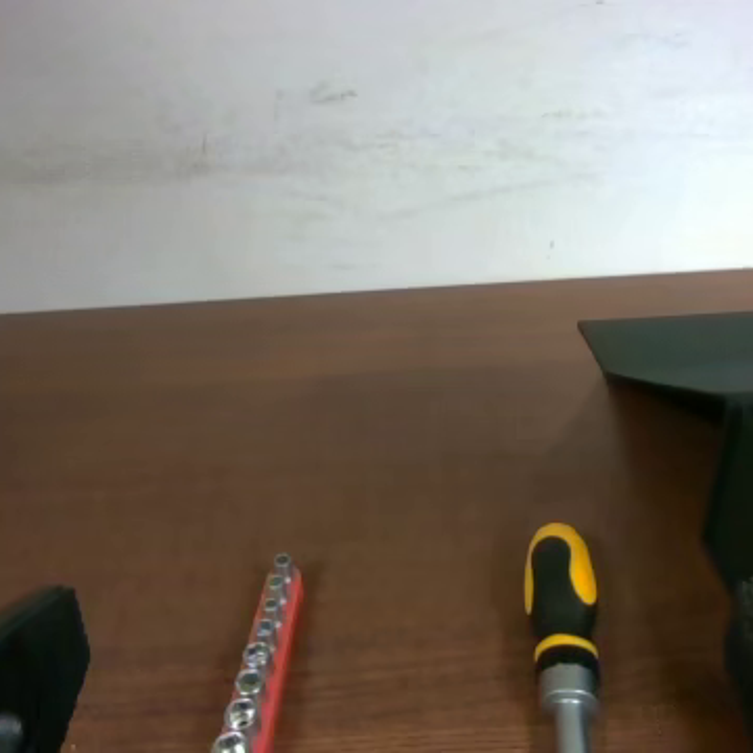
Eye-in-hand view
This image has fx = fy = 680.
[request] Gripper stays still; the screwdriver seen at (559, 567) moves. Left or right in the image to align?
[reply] Left
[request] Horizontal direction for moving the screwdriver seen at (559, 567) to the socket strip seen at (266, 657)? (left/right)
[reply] Left
